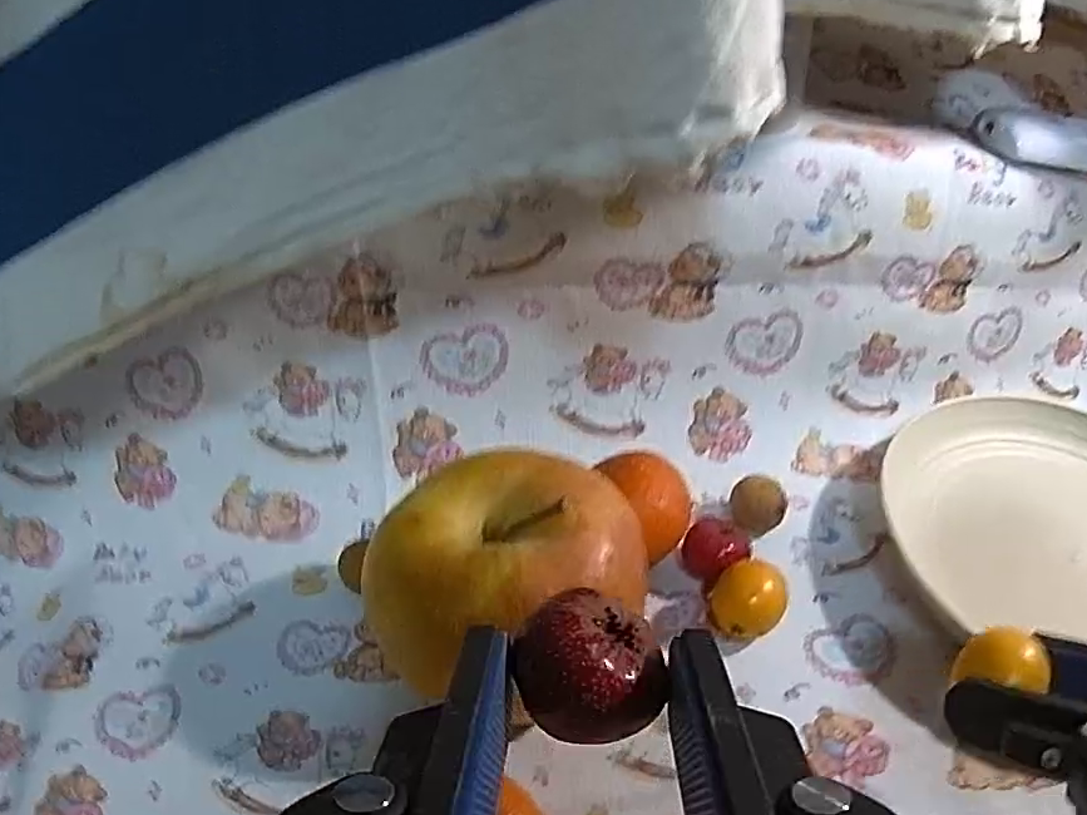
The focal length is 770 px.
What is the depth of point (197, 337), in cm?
28.6
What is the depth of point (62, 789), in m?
0.20
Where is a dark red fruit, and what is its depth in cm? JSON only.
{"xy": [592, 663], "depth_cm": 11.3}
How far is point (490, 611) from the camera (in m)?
0.20
